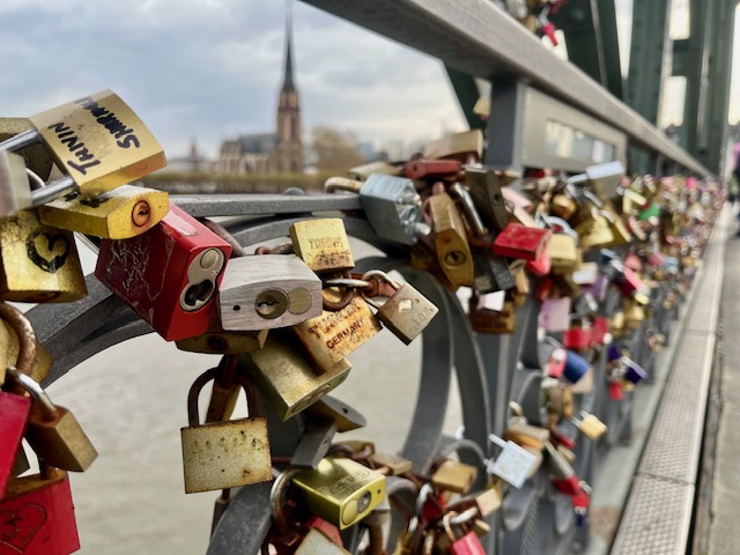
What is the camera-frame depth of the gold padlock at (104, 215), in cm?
25.2
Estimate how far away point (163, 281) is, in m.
0.283
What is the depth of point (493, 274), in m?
0.618
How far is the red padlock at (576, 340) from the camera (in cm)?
125.8
